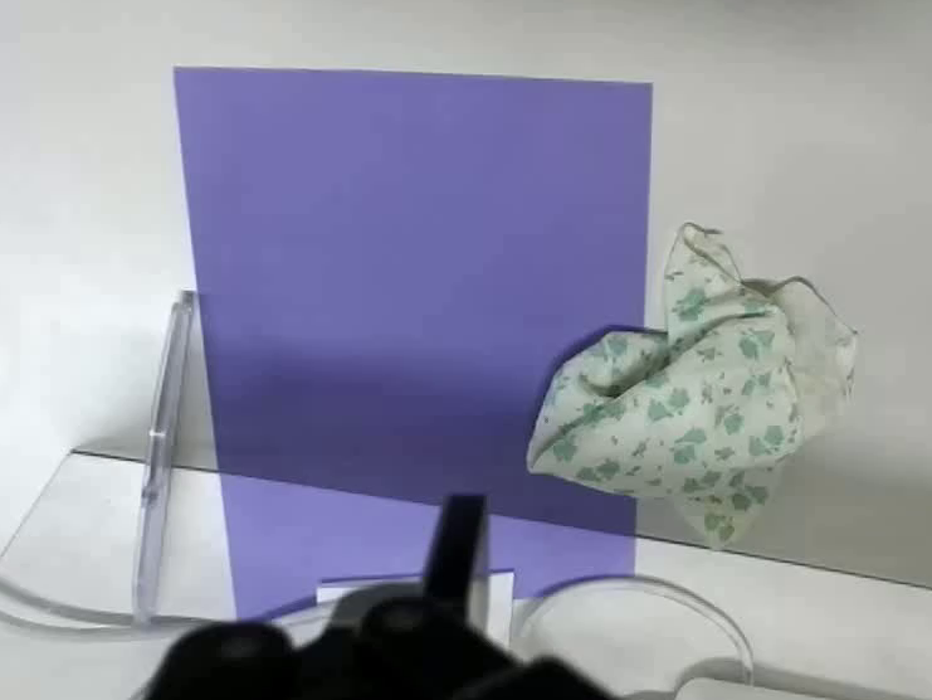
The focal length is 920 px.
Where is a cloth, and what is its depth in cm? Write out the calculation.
Position in the image: (683, 404)
Edge pixels: (618, 493), (782, 282)
Size in pixels = sqrt((782 - 618)^2 + (493 - 282)^2) = 267 px
Physical size ≈ 17.1 cm
Distance = focal length * physical size / size in pixels = 920 * 17.1 / 267 = 58.9 cm
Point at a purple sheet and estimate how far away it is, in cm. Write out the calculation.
Position in the image: (420, 203)
Edge pixels: (404, 551), (414, 74)
Size in pixels = sqrt((414 - 404)^2 + (551 - 74)^2) = 477 px
Physical size ≈ 28.3 cm
Distance = focal length * physical size / size in pixels = 920 * 28.3 / 477 = 54.6 cm
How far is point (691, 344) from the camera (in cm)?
56.8
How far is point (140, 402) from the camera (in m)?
0.518
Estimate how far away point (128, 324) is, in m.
0.504
